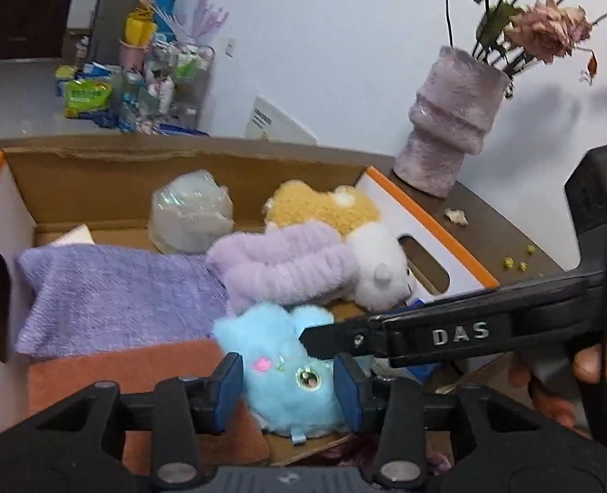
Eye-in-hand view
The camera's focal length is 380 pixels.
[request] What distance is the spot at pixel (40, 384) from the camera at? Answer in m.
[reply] The depth is 0.124 metres.
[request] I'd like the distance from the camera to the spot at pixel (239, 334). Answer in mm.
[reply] 187 millimetres, roughly.
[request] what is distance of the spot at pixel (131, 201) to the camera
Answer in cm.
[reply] 26.3 centimetres, roughly.
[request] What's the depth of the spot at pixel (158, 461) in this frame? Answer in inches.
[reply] I'd say 2.3 inches.
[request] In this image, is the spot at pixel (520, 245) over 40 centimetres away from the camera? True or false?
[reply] True.
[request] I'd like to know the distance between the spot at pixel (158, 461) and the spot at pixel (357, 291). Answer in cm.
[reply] Best guess: 23.0 centimetres.
